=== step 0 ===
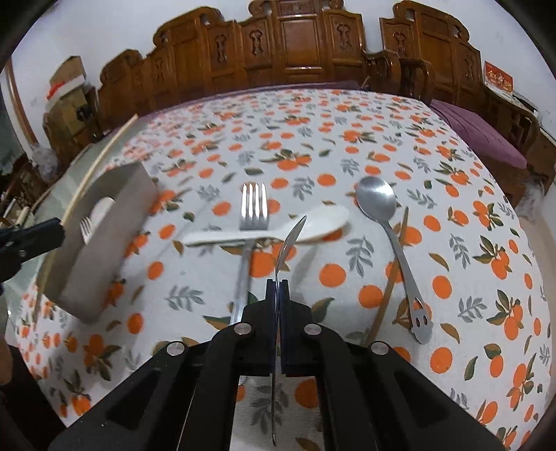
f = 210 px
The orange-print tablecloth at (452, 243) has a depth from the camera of sixteen centimetres.
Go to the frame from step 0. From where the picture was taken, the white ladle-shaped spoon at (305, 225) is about eighteen centimetres away.
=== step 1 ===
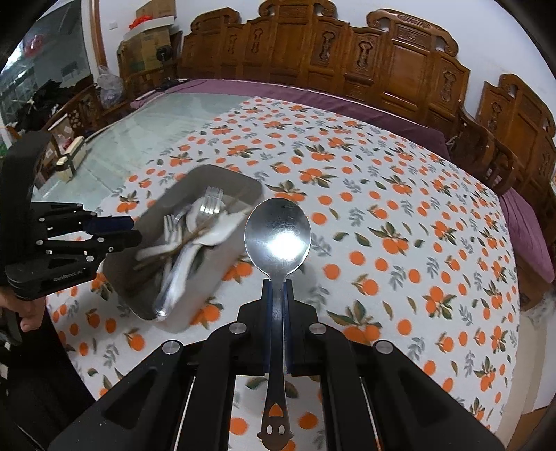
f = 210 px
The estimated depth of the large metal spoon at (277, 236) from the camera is fourteen centimetres.
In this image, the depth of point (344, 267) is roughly twenty-five centimetres.
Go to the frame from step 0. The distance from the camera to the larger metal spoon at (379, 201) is nineteen centimetres.
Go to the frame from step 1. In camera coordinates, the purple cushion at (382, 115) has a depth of eighty-four centimetres.
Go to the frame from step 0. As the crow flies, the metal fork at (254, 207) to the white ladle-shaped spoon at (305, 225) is six centimetres.
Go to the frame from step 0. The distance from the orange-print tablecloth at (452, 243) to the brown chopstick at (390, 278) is eight centimetres.
